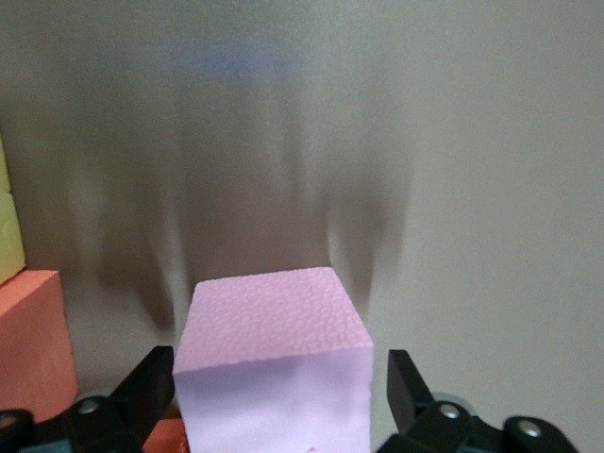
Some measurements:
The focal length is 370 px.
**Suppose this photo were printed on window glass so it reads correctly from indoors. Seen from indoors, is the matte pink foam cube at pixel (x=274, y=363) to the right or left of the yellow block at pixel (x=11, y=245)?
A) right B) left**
A

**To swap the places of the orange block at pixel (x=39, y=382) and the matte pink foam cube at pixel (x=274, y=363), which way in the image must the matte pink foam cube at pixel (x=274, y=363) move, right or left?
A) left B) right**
A

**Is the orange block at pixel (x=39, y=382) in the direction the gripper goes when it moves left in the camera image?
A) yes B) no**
A

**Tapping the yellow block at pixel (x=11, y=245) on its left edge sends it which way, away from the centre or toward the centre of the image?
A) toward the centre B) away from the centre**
A

